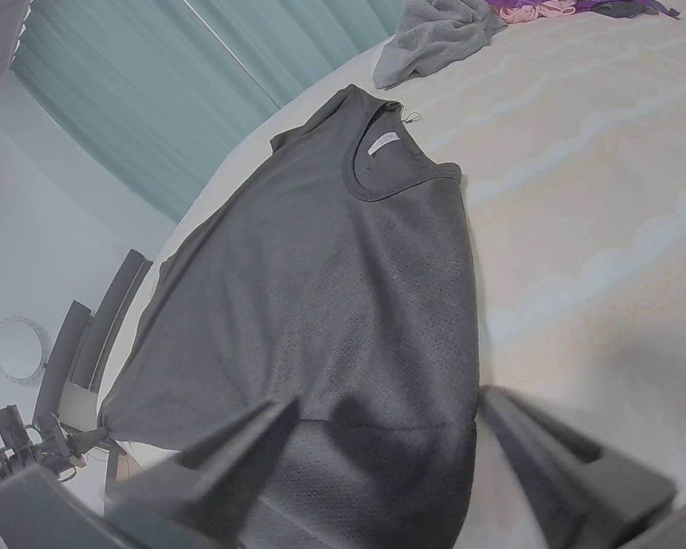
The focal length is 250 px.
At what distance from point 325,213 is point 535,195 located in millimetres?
154

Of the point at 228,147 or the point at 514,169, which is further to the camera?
the point at 228,147

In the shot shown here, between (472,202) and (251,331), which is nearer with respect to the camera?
(472,202)

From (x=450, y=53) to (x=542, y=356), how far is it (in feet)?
1.20

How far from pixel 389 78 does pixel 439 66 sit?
7.3 centimetres

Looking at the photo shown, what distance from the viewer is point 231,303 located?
0.758 feet

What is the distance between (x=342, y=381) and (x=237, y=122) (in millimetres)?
1921

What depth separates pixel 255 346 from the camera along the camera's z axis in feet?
0.57

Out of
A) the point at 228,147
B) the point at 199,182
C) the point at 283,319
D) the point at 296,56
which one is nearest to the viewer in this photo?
the point at 283,319

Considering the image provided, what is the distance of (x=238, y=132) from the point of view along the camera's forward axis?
1.59 meters

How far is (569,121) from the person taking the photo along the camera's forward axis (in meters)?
0.11

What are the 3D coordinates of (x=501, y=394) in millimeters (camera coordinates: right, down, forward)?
(53, 42, 72)

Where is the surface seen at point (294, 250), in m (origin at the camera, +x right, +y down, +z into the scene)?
(-0.039, -0.019, 0.205)

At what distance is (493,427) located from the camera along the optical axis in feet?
0.22

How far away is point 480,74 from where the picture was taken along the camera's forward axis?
7.84 inches

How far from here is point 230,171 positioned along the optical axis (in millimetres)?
787

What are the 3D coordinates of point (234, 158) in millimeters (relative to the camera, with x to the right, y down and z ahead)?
(-450, -459, 950)

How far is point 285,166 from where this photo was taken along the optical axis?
0.34 metres

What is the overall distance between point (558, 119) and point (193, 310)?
0.40 metres

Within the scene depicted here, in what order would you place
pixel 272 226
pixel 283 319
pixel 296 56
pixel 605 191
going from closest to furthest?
pixel 605 191 → pixel 283 319 → pixel 272 226 → pixel 296 56

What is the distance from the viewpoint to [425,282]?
4.39 inches

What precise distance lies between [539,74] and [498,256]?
0.20 meters
